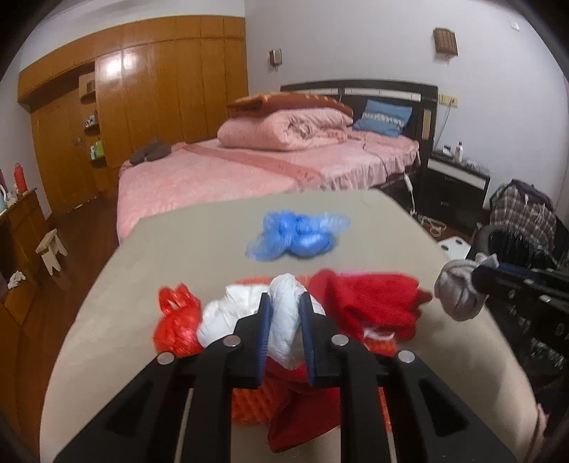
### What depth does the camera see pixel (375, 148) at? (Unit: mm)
It's about 1206 millimeters away.

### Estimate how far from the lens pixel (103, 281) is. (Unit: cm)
Estimated at 25.0 centimeters.

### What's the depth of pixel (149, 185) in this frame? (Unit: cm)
Roughly 79.0 centimeters.

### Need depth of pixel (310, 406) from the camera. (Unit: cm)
I'd say 11.0 centimeters.

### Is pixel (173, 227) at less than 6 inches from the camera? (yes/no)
no

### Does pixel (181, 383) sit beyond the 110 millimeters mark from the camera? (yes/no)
no

